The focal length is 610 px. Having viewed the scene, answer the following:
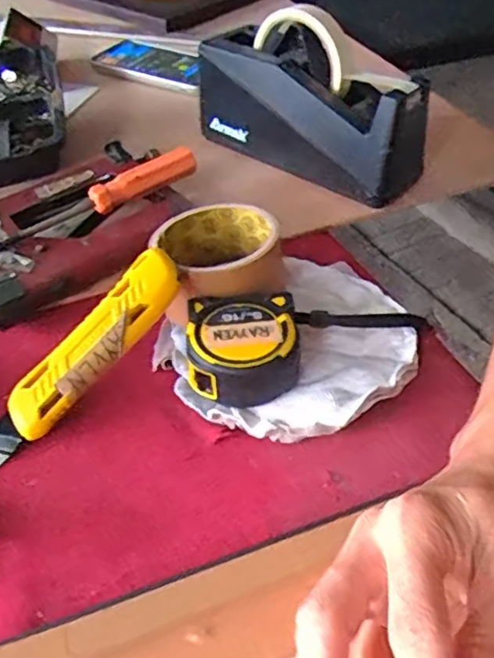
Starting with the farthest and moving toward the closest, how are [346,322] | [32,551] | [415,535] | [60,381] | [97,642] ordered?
[346,322], [60,381], [32,551], [97,642], [415,535]

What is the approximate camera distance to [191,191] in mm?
542

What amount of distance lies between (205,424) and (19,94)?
0.431 m

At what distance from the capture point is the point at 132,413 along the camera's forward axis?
1.220 feet

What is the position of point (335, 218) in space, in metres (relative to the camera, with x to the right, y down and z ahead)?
(0.074, -0.093, 0.507)

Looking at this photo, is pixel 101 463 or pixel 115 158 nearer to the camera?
pixel 101 463

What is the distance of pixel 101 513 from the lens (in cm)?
32.3

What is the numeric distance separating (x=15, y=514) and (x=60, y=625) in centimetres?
7.4

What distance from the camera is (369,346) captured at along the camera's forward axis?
0.388 m

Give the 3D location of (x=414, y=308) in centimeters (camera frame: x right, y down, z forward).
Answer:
(44.6, -5.5, 161.7)

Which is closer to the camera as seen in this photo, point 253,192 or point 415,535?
point 415,535

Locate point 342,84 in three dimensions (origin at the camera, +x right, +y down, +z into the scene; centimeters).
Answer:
(8.0, -20.4, 50.2)

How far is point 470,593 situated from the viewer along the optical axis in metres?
0.224

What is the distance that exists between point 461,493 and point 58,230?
1.120 feet

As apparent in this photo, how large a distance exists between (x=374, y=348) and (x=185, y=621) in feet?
0.644

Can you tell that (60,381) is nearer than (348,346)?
Yes

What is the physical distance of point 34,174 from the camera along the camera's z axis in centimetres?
53.7

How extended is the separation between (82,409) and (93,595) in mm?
118

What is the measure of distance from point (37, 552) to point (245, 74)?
41.5cm

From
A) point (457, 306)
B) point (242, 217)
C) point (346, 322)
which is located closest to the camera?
point (346, 322)

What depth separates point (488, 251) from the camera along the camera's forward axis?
1773 mm

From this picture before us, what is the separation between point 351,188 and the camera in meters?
0.498

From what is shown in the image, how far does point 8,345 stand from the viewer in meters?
0.418
